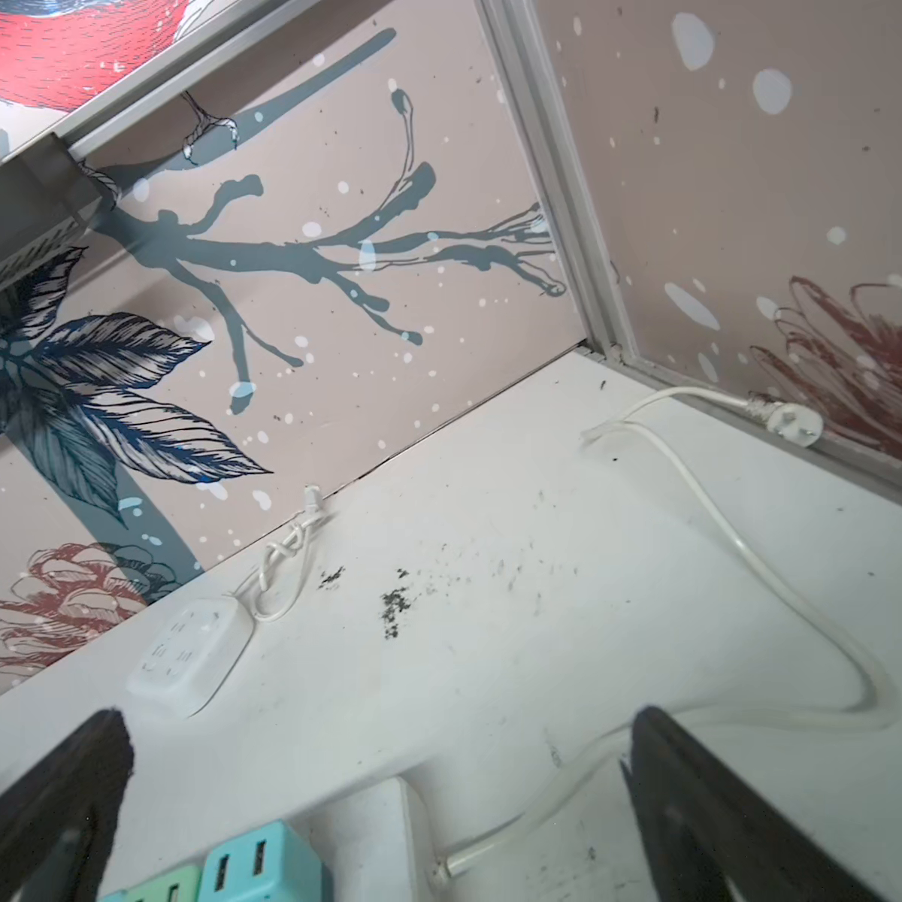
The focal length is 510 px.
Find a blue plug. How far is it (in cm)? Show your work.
Location: (263, 866)
Edges: (206, 861), (321, 861)
Apparent span = 321 - 206 = 115 px
Actual span: about 4.9 cm
Depth = focal length * actual span / apparent span = 510 * 4.9 / 115 = 21.7 cm
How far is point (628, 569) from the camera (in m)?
0.320
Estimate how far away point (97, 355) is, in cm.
56.0
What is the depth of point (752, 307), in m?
0.379
